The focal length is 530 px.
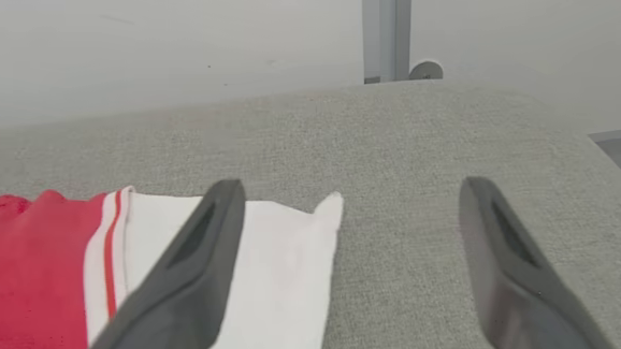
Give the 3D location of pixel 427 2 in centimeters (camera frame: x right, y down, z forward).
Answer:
(14.1, -20.8, 62.1)

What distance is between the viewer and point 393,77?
67.8 centimetres

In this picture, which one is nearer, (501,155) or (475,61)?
(501,155)

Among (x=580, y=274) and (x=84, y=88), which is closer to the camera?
(x=580, y=274)

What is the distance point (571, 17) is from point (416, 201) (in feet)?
1.622

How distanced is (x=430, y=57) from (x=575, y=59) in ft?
0.711

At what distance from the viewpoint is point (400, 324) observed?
0.258 m

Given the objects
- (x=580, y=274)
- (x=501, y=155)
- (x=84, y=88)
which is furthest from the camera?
(x=84, y=88)

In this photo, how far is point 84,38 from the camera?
1.713ft

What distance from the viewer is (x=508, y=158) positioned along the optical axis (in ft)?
1.156

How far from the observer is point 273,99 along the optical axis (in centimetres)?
43.3

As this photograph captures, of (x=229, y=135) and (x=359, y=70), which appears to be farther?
(x=359, y=70)

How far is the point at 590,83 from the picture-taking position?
2.413 feet

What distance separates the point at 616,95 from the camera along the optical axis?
75.7 centimetres

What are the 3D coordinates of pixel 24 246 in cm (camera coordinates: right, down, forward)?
(-14.6, 3.6, 28.6)

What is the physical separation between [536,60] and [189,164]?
0.530 meters

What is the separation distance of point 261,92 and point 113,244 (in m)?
0.333

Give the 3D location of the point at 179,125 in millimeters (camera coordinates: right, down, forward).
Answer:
(-100, -38, 412)

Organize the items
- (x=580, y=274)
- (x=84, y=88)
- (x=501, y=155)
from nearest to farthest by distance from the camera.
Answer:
(x=580, y=274) < (x=501, y=155) < (x=84, y=88)

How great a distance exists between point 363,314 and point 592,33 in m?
0.608

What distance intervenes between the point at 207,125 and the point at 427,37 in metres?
0.356

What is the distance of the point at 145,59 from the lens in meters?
0.546

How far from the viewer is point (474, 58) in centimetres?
67.9
